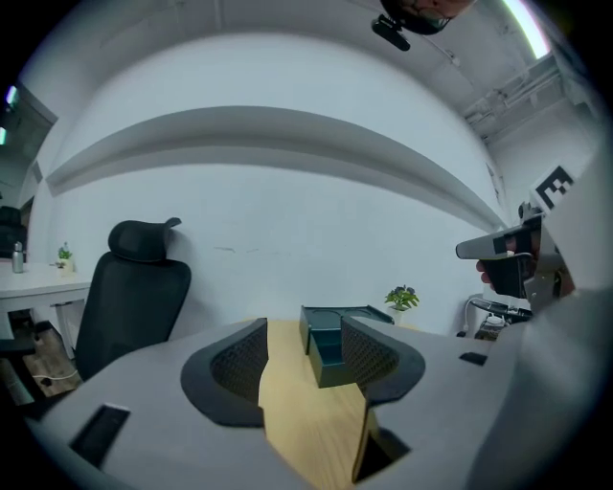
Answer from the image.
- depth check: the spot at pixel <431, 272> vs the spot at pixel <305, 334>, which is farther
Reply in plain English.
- As for the spot at pixel <431, 272> and the spot at pixel <305, 334>, the farther away is the spot at pixel <431, 272>.
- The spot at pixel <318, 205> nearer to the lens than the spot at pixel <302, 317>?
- No.
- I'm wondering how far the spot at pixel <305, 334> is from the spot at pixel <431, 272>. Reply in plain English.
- The 3D distance between the spot at pixel <431, 272> and the spot at pixel <305, 334> comes to 79.0 centimeters.
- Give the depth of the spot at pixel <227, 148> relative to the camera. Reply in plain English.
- The distance from the camera to the spot at pixel <227, 148> comes out to 50.6 centimeters.
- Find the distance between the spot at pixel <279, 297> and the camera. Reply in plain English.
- Relative to the camera, the spot at pixel <279, 297> sits at a depth of 50.2 centimeters.
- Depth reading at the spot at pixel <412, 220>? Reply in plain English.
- The picture puts the spot at pixel <412, 220> at a depth of 66.3 centimeters.
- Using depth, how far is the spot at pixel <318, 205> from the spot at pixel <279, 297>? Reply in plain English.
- In the real scene, the spot at pixel <318, 205> and the spot at pixel <279, 297> are separated by 38.3 centimeters, point to point.
